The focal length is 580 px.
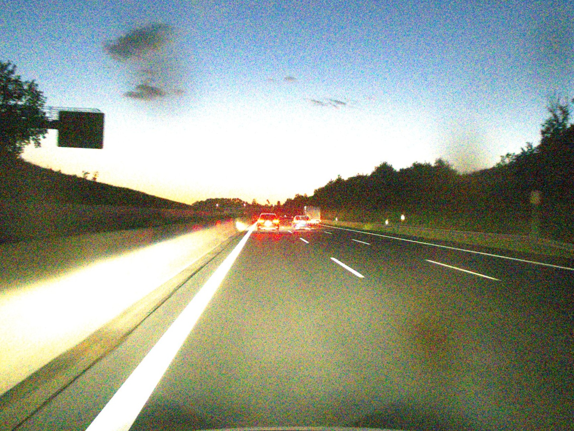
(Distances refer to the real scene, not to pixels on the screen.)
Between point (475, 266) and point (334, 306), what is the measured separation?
33.3ft

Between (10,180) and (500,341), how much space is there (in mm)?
67497

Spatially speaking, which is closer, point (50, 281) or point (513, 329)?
point (50, 281)

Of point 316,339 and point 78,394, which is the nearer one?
point 78,394

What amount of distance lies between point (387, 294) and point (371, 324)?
3181 mm

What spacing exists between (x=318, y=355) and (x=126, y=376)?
2121mm

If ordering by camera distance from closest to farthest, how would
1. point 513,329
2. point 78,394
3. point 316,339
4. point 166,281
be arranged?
1. point 78,394
2. point 316,339
3. point 513,329
4. point 166,281

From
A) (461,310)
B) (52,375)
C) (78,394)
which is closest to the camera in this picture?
(78,394)

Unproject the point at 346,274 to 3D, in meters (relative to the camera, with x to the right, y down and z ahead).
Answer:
(1.55, 1.49, 15.22)

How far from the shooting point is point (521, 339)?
7.60 metres

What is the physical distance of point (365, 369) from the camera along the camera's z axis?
5969 millimetres

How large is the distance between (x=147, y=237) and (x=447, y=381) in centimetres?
785

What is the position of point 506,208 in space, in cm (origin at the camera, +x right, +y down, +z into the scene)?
(1723, -53, 4581)

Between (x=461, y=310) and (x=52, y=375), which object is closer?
(x=52, y=375)

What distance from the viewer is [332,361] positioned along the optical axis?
6300 millimetres

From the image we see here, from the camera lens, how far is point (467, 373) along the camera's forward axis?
229 inches

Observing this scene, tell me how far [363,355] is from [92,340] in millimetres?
3283

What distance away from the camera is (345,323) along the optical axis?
27.5ft

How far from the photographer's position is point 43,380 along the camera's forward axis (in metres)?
5.38

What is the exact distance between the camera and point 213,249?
82.6ft

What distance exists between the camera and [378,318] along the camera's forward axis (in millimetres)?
8904

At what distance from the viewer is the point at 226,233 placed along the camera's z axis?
36610mm

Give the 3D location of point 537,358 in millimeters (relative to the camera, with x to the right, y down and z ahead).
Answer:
(2810, 1520, 6530)
